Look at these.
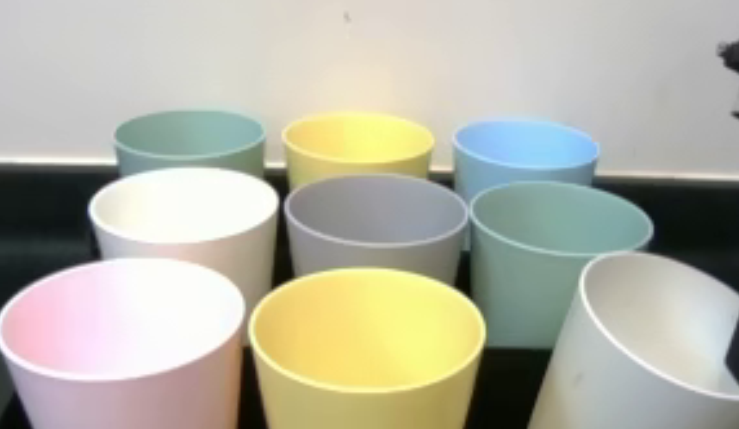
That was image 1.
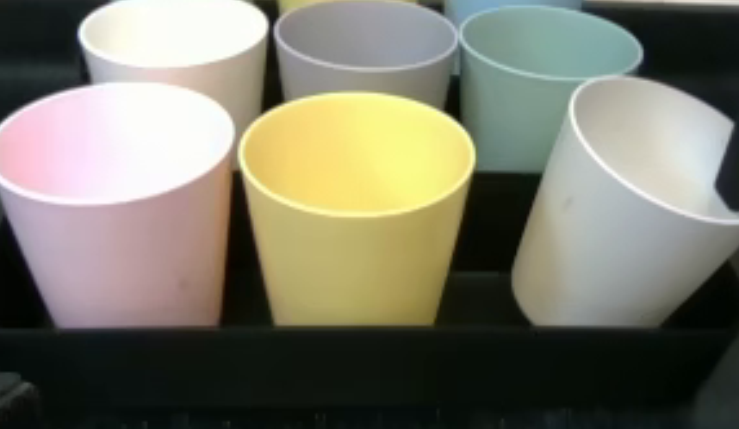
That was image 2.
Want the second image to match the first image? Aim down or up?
up
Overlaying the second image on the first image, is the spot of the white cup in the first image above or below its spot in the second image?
below
